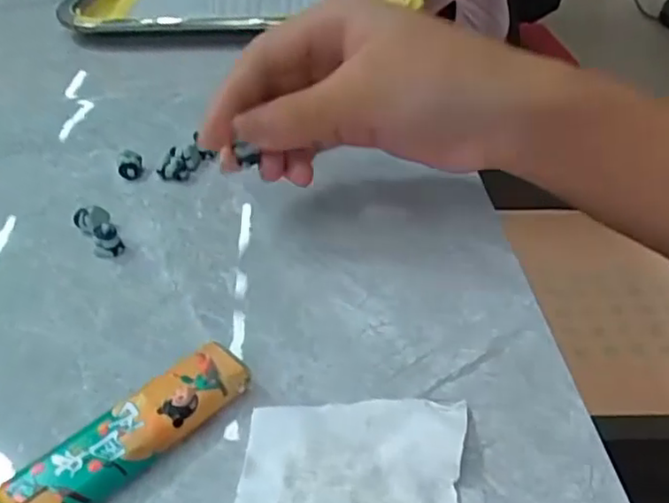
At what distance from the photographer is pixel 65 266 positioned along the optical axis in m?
0.265

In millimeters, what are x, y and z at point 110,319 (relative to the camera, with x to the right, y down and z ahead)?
(-85, 26, 241)

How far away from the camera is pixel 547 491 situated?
18.4 cm

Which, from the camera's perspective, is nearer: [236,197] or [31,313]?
[31,313]

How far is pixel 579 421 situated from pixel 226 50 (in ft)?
1.069

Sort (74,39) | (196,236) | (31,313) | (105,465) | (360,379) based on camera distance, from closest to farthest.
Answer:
(105,465) → (360,379) → (31,313) → (196,236) → (74,39)

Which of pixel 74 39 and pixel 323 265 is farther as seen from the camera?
pixel 74 39

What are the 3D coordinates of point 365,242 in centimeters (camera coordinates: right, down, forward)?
(1.3, -0.4, 27.4)

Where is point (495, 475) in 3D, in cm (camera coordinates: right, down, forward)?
(4.7, 6.6, 18.8)

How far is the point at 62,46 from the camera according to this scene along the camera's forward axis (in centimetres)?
44.2

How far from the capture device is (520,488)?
18.5 cm

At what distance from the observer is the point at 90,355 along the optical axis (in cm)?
22.6

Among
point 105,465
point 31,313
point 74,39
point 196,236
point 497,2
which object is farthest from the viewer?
point 497,2

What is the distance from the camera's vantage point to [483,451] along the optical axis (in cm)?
19.5

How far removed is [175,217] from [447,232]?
0.122 metres

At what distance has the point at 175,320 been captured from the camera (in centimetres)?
23.9

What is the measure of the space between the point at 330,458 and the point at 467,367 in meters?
0.059

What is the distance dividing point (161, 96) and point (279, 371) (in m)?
0.229

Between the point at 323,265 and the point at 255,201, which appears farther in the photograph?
the point at 255,201

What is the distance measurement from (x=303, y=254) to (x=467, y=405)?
0.096 m

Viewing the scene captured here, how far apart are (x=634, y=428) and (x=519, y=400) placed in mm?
243

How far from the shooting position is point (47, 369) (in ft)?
0.726

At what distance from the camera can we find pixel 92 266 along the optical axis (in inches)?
10.44
